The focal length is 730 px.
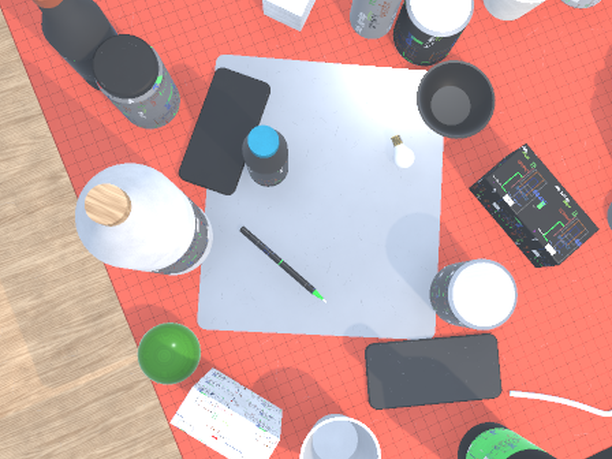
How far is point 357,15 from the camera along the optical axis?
32.77 inches

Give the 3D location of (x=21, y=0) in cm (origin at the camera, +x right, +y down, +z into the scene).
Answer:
(-32.8, -26.5, 87.7)

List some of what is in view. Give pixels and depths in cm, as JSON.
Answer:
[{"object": "cup", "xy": [340, 458], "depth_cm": 83.4}]

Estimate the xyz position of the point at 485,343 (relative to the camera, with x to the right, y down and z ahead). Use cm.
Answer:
(21.1, 13.4, 84.4)

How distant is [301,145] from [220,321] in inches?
8.86

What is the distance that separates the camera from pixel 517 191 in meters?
0.788

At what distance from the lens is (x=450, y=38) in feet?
2.579

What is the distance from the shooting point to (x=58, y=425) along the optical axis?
63.90 inches

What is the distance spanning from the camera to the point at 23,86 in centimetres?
168.6

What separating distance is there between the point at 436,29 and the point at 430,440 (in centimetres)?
46.3

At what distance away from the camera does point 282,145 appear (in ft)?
2.440

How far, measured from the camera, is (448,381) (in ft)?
2.753

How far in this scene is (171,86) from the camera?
803mm

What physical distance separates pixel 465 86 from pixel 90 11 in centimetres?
42.6
